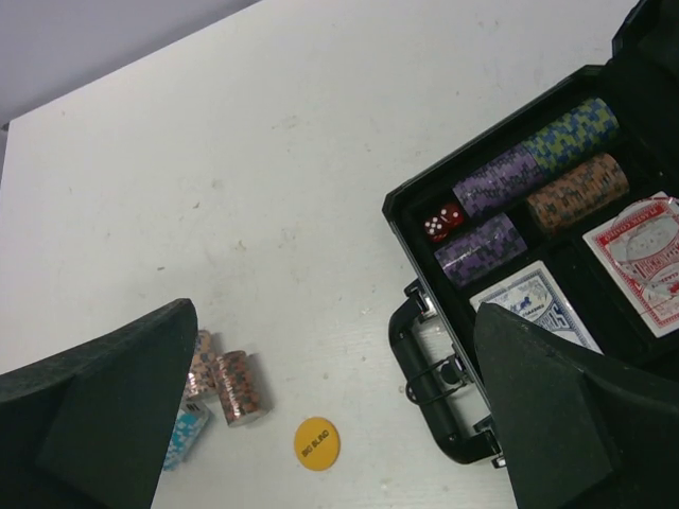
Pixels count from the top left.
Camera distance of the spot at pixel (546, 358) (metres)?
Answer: 0.098 metres
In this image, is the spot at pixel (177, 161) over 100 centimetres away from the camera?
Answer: no
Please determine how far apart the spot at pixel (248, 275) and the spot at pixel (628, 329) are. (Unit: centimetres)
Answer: 36.8 centimetres
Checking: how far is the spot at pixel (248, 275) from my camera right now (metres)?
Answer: 0.522 metres
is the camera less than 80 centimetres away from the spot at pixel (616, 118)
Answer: yes
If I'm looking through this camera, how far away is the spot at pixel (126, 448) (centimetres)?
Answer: 10.2 centimetres
